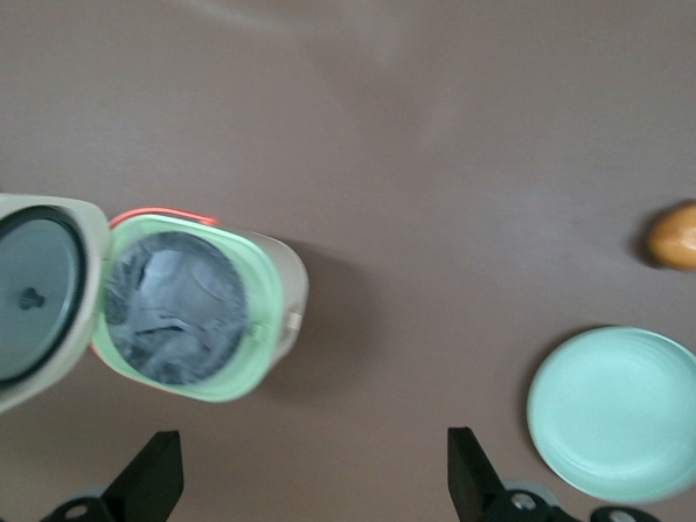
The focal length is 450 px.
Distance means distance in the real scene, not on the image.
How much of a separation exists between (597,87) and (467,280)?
263mm

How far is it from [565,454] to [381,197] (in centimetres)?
37.3

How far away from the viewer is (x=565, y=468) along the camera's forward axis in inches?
20.26

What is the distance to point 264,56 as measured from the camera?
0.565 metres

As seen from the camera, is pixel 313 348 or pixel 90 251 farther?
pixel 313 348

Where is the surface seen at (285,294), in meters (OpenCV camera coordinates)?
(-0.060, 0.033, 0.435)

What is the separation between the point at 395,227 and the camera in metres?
0.550

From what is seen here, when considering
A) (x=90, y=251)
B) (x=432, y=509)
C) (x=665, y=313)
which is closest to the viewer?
(x=90, y=251)

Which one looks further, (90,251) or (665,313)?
(665,313)

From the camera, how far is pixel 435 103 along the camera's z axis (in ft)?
1.760

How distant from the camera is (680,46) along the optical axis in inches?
19.54

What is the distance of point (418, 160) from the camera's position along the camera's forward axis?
1.778 ft

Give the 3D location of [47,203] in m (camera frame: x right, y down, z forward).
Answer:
(-0.221, -0.042, 0.328)

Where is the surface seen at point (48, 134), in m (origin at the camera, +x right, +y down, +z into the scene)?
(-0.410, -0.173, 0.613)

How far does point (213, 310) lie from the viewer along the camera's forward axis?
1.291ft

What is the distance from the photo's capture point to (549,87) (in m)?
0.517

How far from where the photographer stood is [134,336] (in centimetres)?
40.1

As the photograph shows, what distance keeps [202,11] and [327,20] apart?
16.4 cm

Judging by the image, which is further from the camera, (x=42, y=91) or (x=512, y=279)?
(x=42, y=91)

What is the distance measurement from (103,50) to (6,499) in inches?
25.82

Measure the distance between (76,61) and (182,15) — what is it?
0.161 metres

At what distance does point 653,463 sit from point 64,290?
0.634 meters

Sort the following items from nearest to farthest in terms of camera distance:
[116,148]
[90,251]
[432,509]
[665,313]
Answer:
[90,251] < [665,313] < [432,509] < [116,148]
